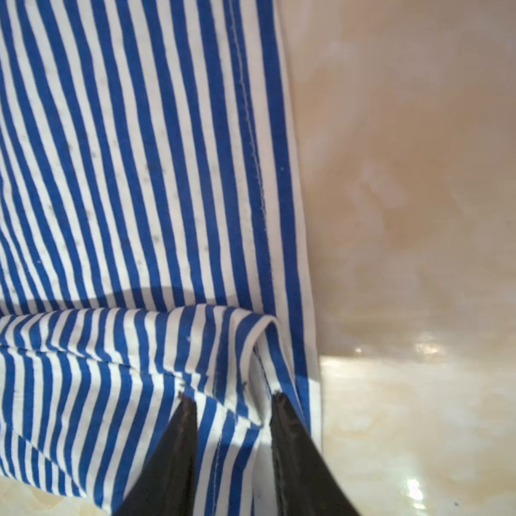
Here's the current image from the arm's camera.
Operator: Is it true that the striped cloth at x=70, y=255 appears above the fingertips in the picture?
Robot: Yes.
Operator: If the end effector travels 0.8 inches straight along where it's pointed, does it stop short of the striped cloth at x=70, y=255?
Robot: yes
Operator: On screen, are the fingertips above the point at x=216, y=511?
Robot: Yes.
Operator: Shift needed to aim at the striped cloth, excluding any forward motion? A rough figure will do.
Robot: Correction is 3 inches to the left and 1 inch up.
